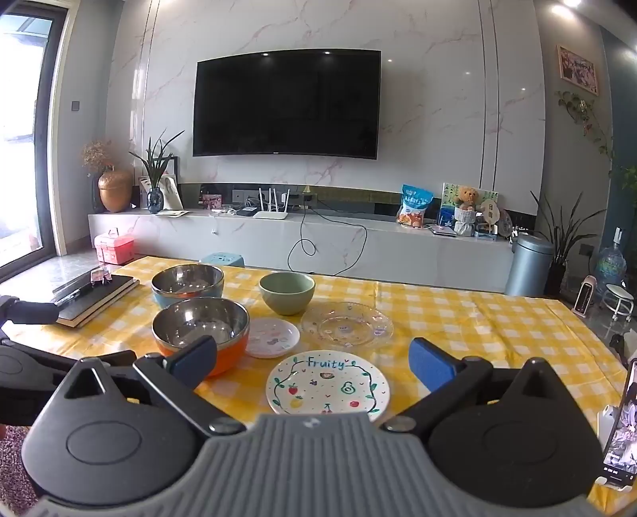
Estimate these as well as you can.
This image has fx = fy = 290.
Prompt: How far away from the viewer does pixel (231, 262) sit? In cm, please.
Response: 148.2 cm.

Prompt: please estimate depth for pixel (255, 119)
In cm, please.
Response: 168.0 cm.

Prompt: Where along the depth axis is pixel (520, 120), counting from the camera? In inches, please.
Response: 56.5 in.

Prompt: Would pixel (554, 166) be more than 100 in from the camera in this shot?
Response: No.

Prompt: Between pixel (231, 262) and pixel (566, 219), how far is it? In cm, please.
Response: 223.7 cm.

